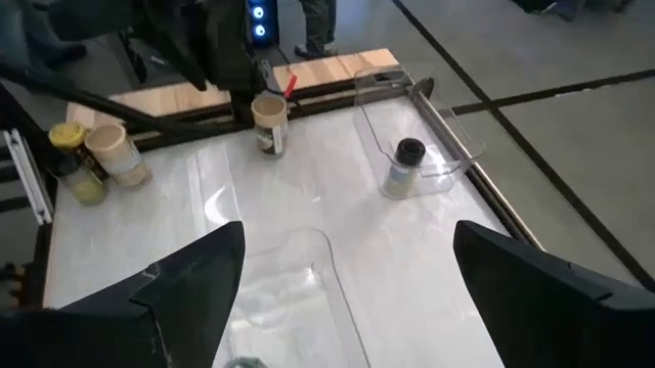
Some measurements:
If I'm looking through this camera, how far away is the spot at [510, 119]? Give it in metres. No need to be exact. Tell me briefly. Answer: From the lens, the spot at [510, 119] is about 1.96 metres away.
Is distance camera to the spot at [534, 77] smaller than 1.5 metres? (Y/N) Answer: N
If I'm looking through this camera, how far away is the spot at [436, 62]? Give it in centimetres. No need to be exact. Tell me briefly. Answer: The spot at [436, 62] appears at a camera distance of 226 centimetres.
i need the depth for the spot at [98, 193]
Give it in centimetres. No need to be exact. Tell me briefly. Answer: Looking through the camera, the spot at [98, 193] is about 56 centimetres away.
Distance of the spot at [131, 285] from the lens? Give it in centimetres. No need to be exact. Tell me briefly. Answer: From the lens, the spot at [131, 285] is about 7 centimetres away.
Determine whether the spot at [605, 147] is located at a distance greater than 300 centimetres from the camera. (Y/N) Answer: N
